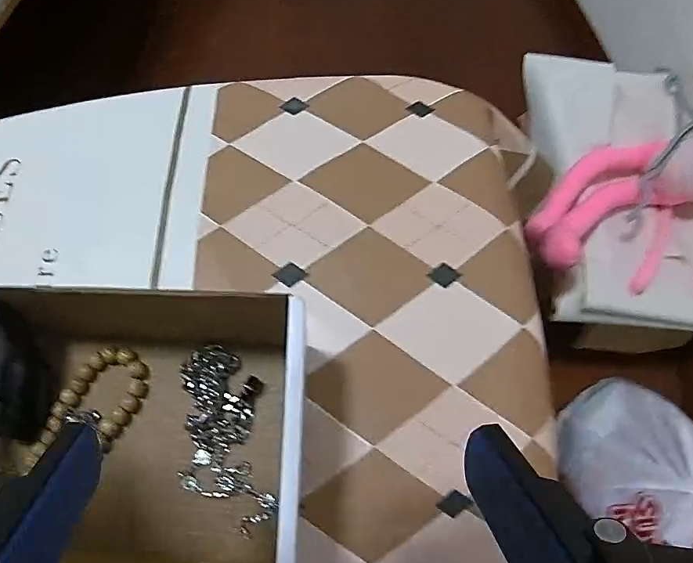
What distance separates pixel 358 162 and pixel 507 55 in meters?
0.892

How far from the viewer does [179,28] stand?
96.8 centimetres

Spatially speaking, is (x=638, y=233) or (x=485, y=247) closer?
(x=485, y=247)

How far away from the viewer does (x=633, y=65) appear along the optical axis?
79.3cm

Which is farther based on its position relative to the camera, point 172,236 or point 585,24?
point 585,24

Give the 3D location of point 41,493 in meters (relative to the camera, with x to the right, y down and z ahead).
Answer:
(-0.055, 0.040, 0.070)

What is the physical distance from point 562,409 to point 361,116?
22.08 inches

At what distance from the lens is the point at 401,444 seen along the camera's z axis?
227 mm

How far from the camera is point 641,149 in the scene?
59.7 cm

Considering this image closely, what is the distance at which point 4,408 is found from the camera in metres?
0.180

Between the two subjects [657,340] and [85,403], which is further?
[657,340]

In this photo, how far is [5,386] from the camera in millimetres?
183

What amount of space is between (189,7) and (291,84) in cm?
93.3

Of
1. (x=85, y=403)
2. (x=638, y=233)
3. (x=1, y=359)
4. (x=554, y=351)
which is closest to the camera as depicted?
(x=1, y=359)

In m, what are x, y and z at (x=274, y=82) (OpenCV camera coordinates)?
(-0.047, -0.138, 0.312)

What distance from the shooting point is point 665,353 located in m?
0.689

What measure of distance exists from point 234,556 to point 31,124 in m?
0.331

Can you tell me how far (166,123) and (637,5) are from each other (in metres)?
0.946

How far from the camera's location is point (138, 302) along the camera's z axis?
0.187 metres

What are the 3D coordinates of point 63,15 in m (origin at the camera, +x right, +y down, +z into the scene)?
(-0.734, -0.737, 0.996)

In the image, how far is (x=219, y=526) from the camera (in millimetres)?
205

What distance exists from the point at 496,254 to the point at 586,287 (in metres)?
0.330

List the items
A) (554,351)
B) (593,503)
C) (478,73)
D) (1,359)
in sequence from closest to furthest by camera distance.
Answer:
(1,359) → (593,503) → (554,351) → (478,73)
